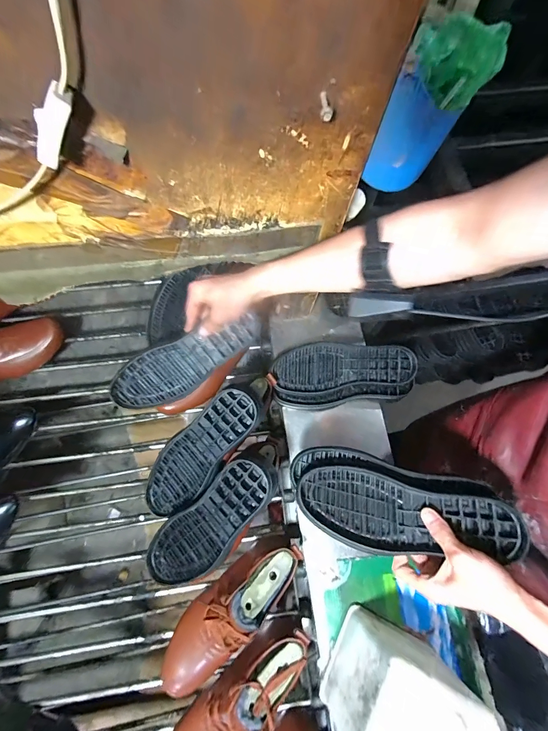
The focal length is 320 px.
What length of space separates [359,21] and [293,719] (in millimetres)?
923

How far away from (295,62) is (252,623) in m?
0.682

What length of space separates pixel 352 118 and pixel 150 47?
0.590 ft

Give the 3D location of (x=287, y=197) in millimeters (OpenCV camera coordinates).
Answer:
(16, -205, 390)

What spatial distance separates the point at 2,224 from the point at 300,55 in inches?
14.50

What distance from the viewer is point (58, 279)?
0.480 metres

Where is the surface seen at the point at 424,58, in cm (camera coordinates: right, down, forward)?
(13.5, -27.6, 28.8)

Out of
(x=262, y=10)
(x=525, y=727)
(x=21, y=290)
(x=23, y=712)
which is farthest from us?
(x=525, y=727)

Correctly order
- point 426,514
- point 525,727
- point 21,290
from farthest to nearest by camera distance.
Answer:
point 525,727 > point 21,290 > point 426,514

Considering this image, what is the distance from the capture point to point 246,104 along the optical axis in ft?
0.930

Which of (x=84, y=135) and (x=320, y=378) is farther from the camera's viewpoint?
(x=320, y=378)

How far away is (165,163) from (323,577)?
0.682 metres

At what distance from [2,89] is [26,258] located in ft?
0.743

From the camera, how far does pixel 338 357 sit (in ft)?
2.207

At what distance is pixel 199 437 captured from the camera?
56.9 cm

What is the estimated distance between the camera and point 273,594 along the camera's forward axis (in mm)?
527

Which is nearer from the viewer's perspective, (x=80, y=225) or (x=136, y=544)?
(x=80, y=225)

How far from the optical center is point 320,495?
0.484 m

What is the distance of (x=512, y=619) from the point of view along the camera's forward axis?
0.356 metres

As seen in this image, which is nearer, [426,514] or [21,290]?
[426,514]

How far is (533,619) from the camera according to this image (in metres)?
0.345

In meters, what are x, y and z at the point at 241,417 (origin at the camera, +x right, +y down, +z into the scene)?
(-0.055, 0.088, 0.542)

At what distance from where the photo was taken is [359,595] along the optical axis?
589 millimetres
